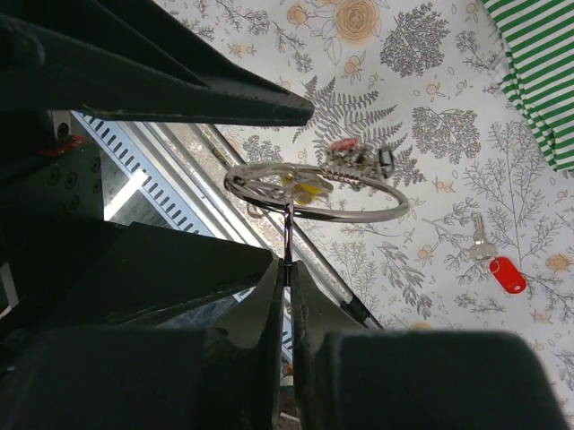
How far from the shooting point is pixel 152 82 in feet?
0.266

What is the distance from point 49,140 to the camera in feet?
0.412

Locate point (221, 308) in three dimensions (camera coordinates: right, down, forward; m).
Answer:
(-0.091, 0.120, 0.471)

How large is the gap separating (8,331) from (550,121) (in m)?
0.386

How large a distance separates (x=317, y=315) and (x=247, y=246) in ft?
0.264

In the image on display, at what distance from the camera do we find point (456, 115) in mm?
338

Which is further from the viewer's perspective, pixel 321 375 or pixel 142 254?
pixel 142 254

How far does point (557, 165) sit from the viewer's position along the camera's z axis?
0.307m

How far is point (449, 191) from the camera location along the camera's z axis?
1.190 feet

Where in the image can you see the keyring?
(314, 193)

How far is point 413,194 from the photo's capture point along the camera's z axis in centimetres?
37.2

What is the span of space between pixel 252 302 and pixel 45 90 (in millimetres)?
66

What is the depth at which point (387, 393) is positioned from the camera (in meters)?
0.030

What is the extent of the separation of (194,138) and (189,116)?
33.3 centimetres

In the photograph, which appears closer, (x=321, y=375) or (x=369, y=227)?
(x=321, y=375)

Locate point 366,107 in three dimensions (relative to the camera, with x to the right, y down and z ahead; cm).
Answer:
(7.7, -11.3, 35.4)

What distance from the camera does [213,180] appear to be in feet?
1.372

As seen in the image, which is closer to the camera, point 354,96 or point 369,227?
point 354,96
